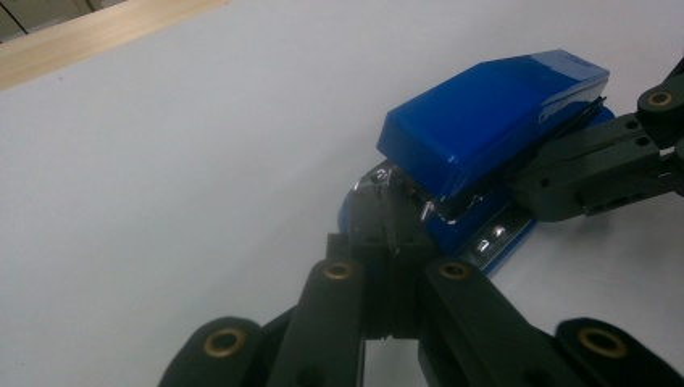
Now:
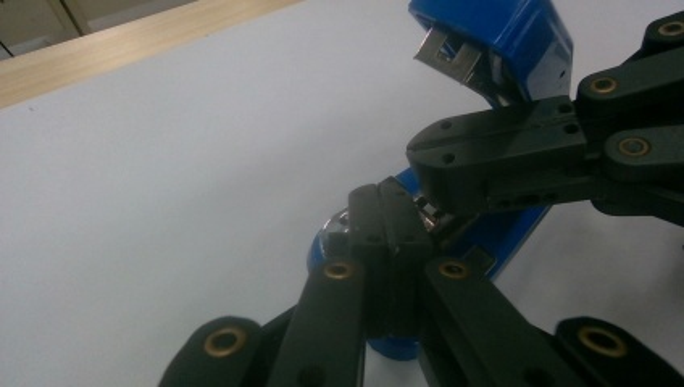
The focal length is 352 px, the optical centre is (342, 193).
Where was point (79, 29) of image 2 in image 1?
[92, 7]
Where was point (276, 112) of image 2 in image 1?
[301, 77]
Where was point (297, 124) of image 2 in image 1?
[323, 90]
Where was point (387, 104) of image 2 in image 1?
[414, 68]
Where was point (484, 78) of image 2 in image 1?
moved
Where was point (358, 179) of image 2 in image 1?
hidden
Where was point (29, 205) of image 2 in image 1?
[67, 170]
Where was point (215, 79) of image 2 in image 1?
[238, 47]
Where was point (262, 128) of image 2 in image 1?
[287, 94]
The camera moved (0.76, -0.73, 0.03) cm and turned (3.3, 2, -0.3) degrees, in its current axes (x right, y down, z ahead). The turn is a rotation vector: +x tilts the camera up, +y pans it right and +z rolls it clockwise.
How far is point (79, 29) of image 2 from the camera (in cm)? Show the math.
Same point in image 1: (92, 7)
Lens distortion: small
With the camera's turn undone = (92, 7) rotated by (-3.3, -2, 0.3) degrees = (82, 27)
Disparity in x = 82 - 79 = 3 px, too small to triangulate
Depth by eye ≈ 108.9 cm
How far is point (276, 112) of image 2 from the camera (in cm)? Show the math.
Same point in image 1: (301, 77)
Lens distortion: small
With the camera's turn undone = (301, 77) rotated by (-3.3, -2, 0.3) degrees = (290, 98)
Disparity in x = 290 - 276 = 14 px
Pixels from centre = 290 - 342 = -52 px
Depth = (focal length · move right - pixels from centre · move ahead) / disparity = (352 · 0.76 - (-52) · 0.03) / 14 = (267.52 - (-1.56)) / 14 = 269.08 / 14 = 19.2 cm
